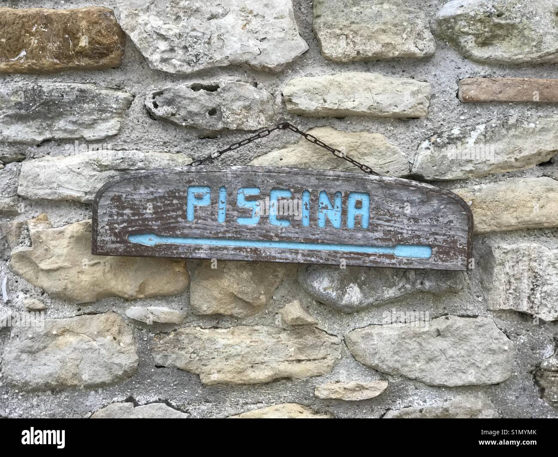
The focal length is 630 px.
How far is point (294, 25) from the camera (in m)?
1.015
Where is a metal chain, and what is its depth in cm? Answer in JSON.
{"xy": [295, 130], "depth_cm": 100.6}
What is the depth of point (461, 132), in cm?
102.2
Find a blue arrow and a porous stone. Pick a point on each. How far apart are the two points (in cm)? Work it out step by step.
Blue arrow: at (288, 244), depth ≈ 97.1 cm
Porous stone: at (247, 354), depth ≈ 102.3 cm
Gap across the image ≈ 19.0 cm
Depth gap = 102.3 - 97.1 = 5.2 cm
Distance = sqrt(gap across the image^2 + depth gap^2) = sqrt(19.0^2 + 5.2^2) = 19.7 cm
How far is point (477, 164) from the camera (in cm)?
101.8
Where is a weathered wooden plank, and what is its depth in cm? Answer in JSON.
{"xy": [282, 236], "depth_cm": 96.8}
